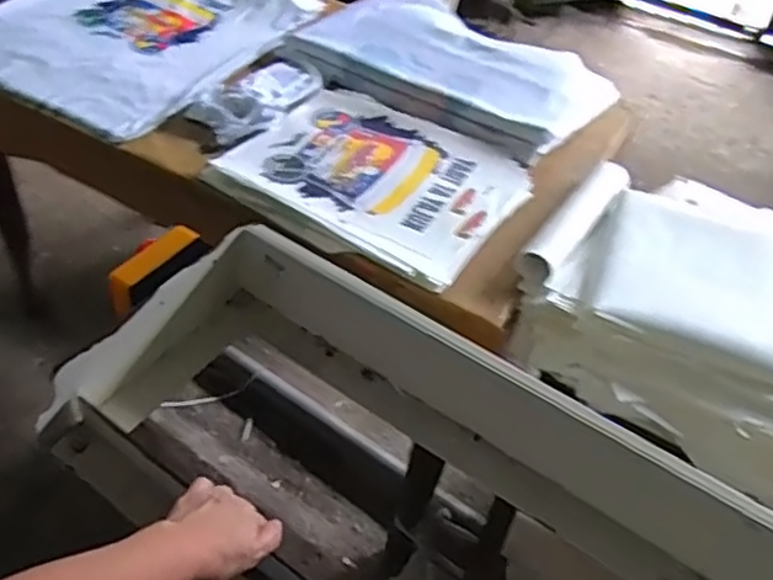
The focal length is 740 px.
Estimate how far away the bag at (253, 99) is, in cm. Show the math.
Endpoints: (201, 127), (312, 72)
Real size ≈ 22.1 cm
Size in the image = √((312 − 201)² + (127 − 72)²) = 124 px
Depth = focal length × real size / size in the image = 740 × 22.1 / 124 = 131.9 cm
